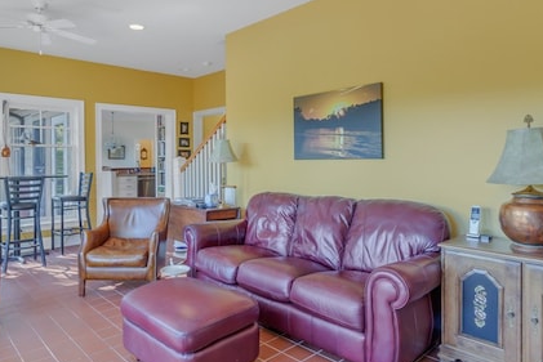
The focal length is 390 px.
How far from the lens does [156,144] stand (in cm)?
694

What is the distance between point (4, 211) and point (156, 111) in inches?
114

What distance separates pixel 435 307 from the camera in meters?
2.71

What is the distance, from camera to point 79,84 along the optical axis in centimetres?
565

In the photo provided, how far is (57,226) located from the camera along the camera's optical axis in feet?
18.4

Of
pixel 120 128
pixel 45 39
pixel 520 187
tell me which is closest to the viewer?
pixel 520 187

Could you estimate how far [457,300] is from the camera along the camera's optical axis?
8.27ft

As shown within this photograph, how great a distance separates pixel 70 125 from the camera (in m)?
5.69

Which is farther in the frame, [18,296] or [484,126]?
[18,296]

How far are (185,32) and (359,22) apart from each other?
2151 millimetres

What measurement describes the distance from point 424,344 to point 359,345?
0.52 m

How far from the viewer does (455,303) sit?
2526 mm

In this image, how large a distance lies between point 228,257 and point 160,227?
1.05 metres

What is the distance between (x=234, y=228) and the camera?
3.75 metres

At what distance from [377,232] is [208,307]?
4.62 ft

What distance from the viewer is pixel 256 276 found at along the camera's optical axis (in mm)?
2909

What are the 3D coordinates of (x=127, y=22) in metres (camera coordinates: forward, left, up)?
(4.17, 1.61, 1.76)

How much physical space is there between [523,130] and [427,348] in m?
1.47

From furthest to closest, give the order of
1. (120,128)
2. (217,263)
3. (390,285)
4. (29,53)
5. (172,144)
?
1. (120,128)
2. (172,144)
3. (29,53)
4. (217,263)
5. (390,285)

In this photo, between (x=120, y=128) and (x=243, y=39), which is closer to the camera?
(x=243, y=39)

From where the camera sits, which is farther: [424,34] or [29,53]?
[29,53]

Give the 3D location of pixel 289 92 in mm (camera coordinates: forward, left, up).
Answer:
(4087, -173, 928)

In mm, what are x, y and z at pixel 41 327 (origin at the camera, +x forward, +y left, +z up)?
(2880, 1758, -1121)
